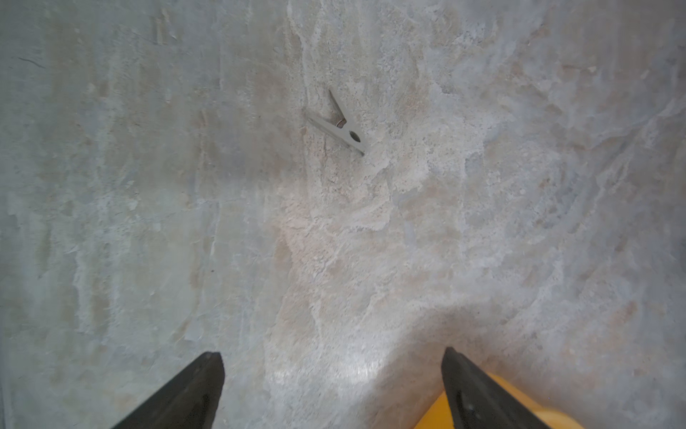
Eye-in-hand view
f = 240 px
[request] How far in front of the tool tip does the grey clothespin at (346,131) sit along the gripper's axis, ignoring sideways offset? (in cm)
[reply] 15.1
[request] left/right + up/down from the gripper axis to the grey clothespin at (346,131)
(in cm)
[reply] right 1.0 / up 6.1
